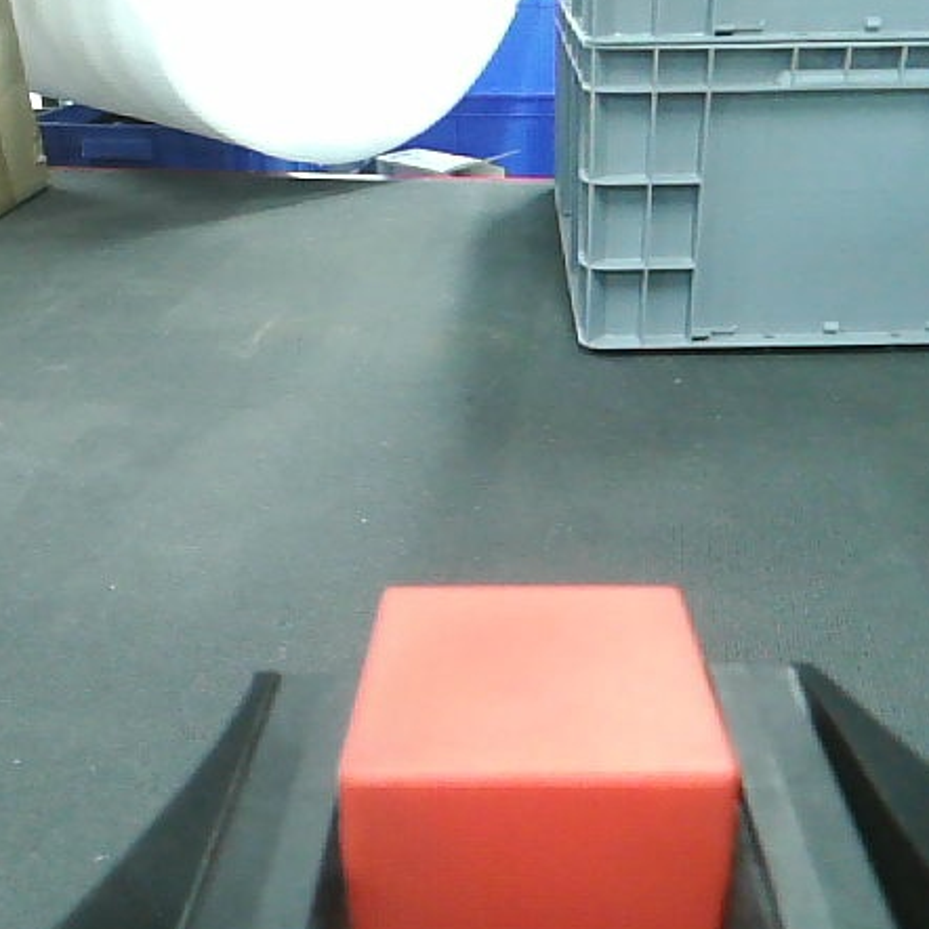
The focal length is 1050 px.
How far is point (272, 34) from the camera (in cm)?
118.0
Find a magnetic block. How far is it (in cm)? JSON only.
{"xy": [537, 785], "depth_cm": 8.6}
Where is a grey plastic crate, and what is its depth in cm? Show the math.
Pixel: (837, 162)
Edge pixels: (846, 343), (857, 44)
Apparent size = √((857 - 846)² + (343 - 44)²) = 299 px
Actual size ≈ 22.4 cm
Depth = focal length × actual size / apparent size = 1050 × 22.4 / 299 = 78.7 cm
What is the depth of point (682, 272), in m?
0.825
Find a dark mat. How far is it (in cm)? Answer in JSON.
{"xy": [272, 450], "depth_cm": 70.6}
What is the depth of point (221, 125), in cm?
119.1
